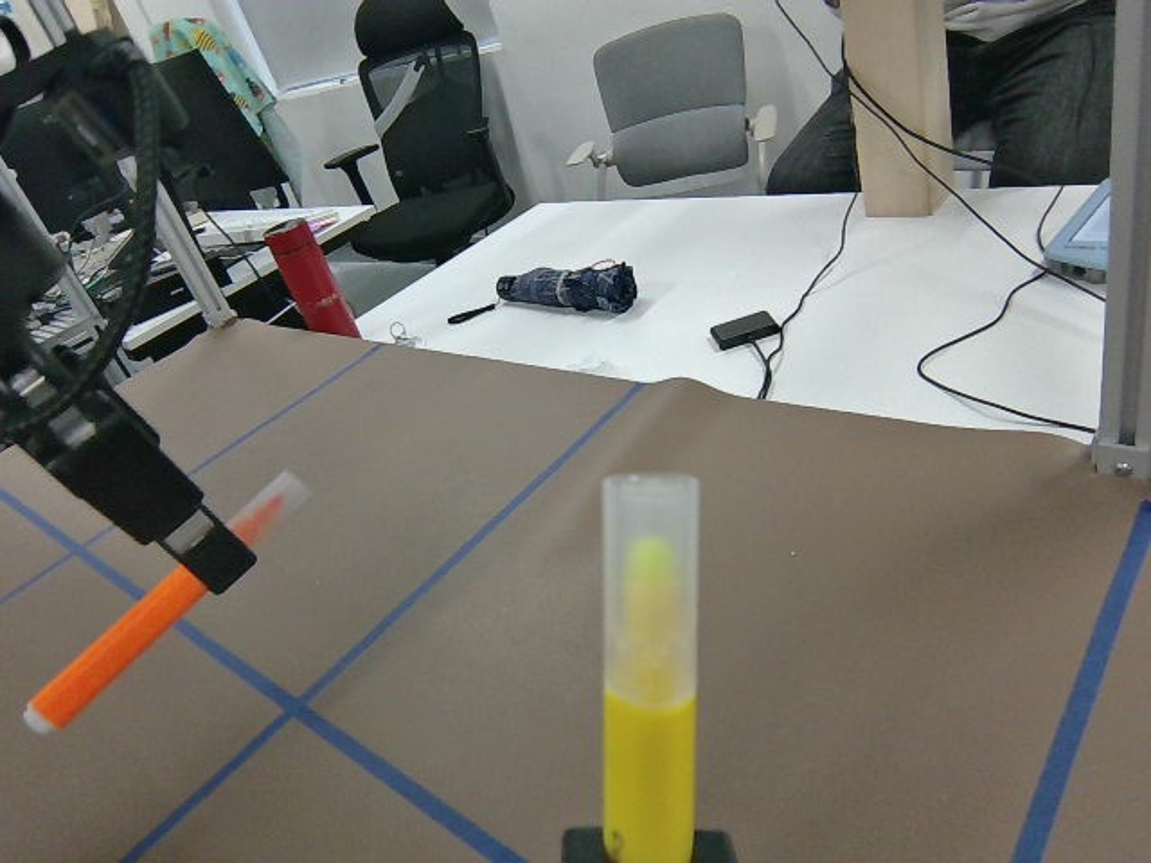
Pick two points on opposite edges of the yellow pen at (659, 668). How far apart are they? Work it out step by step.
Physical size ~ 1.5 cm
Edges: (605, 668), (695, 668)
Size in the image = 695 - 605 = 90 px
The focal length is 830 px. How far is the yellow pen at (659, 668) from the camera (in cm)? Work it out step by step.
Depth = focal length * physical size / size in the image = 830 * 1.5 / 90 = 13.8 cm
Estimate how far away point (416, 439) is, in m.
0.794
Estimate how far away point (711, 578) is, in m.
0.529
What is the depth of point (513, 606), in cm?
56.0
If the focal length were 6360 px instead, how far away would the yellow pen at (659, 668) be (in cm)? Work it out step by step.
Depth = focal length * physical size / size in the image = 6360 * 1.5 / 90 = 106.0 cm
